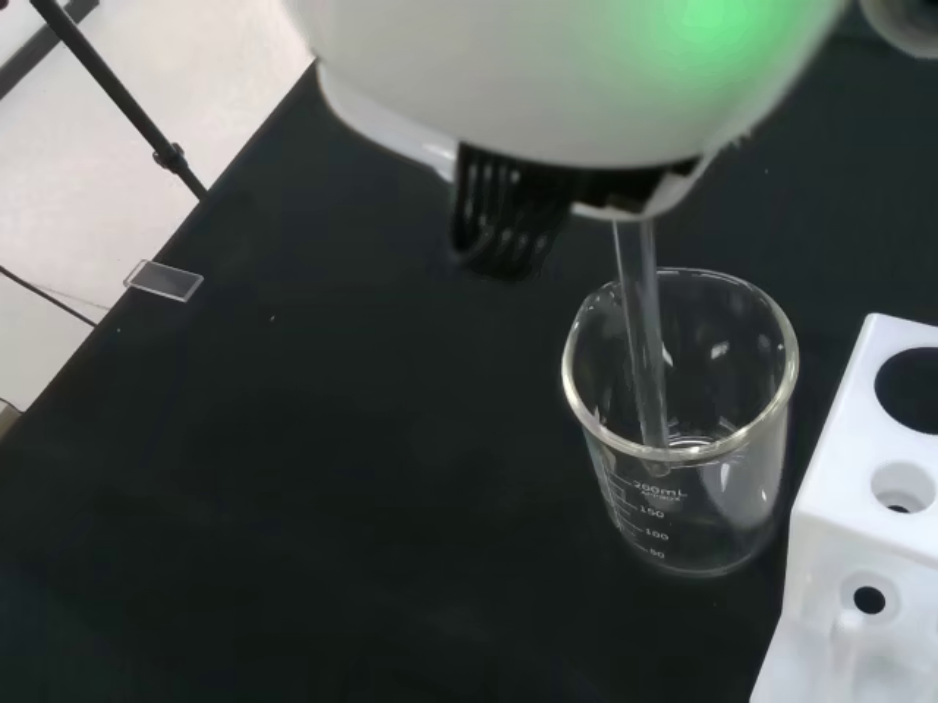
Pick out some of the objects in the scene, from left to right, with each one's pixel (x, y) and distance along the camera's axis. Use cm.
1. black tripod: [170, 155]; 109.4 cm
2. clear glass beaker: [704, 504]; 27.4 cm

